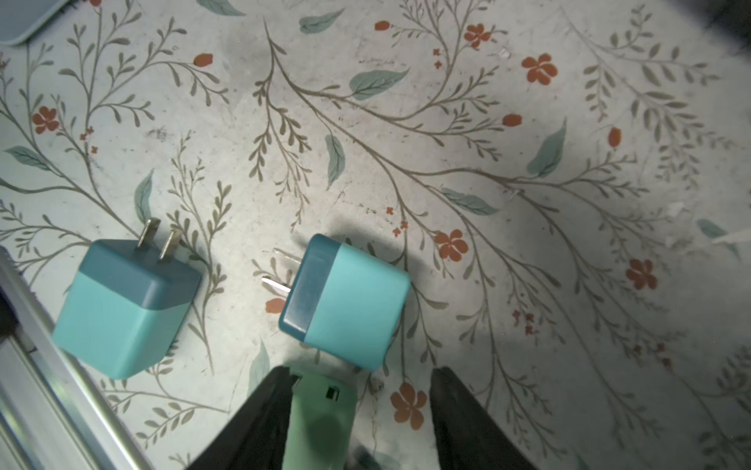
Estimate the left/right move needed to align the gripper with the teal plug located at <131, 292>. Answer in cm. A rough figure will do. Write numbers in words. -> ten centimetres left
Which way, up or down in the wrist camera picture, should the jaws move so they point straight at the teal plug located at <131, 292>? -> up
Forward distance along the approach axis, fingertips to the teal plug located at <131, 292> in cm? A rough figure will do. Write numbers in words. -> two centimetres
